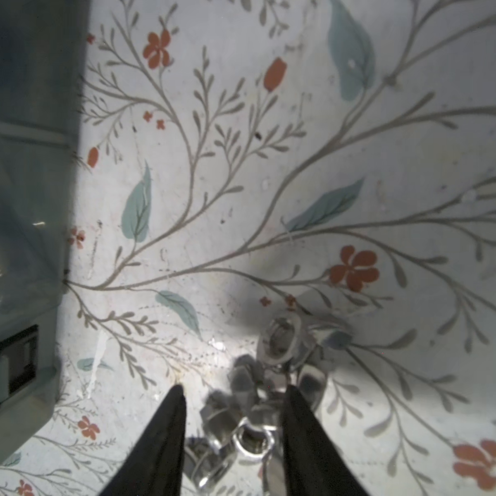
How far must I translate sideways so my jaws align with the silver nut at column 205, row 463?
1.1 centimetres to the left.
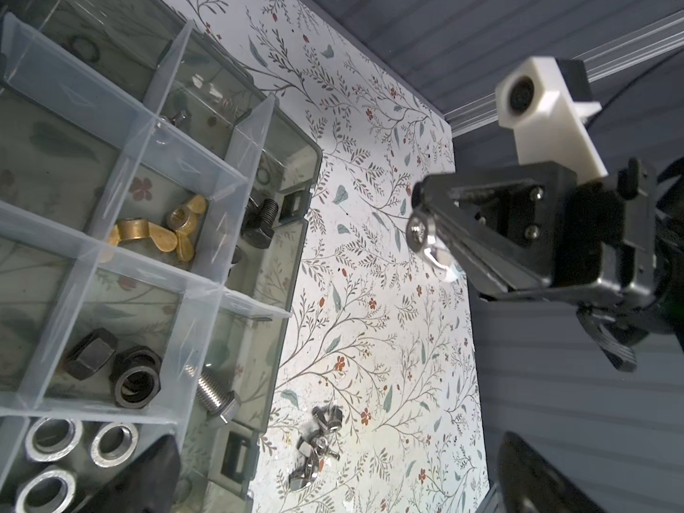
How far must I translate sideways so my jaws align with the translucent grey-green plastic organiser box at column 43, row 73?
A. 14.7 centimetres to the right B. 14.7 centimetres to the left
B. 14.7 centimetres to the left
